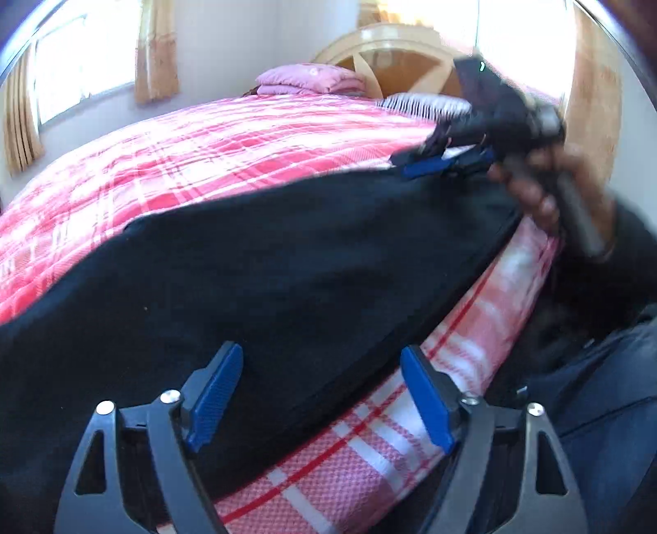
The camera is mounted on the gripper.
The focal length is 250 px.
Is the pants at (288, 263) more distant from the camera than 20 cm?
no
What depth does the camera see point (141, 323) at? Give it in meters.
I'd estimate 0.103 m.
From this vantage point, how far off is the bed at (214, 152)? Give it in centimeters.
I'd estimate 31.4 cm.
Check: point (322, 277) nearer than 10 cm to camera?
no
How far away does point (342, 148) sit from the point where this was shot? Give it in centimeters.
Approximately 32.1 cm.
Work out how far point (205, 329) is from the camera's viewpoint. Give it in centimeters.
The depth is 10.9 cm.
